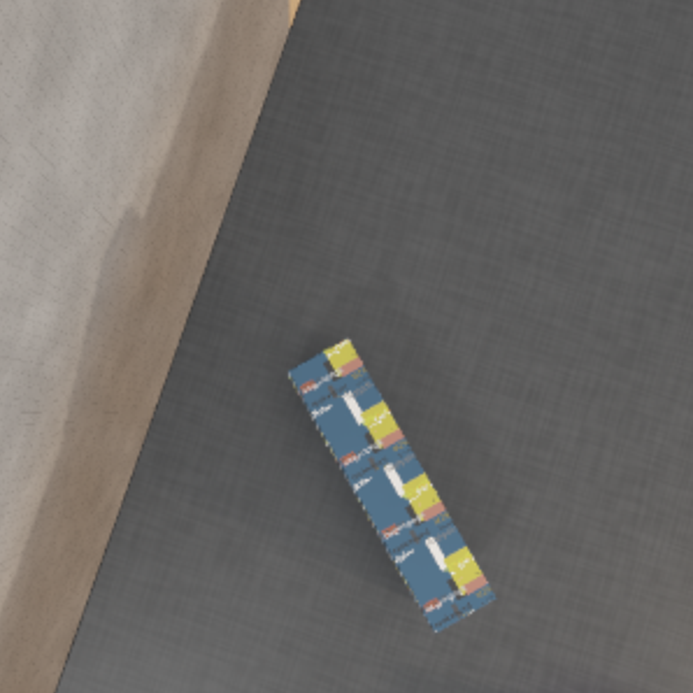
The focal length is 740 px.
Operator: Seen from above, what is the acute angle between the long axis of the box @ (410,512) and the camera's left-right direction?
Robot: approximately 60 degrees
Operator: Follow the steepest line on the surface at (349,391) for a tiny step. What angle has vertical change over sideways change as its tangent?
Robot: approximately 0 degrees
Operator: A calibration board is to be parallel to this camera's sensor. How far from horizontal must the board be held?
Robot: approximately 7 degrees
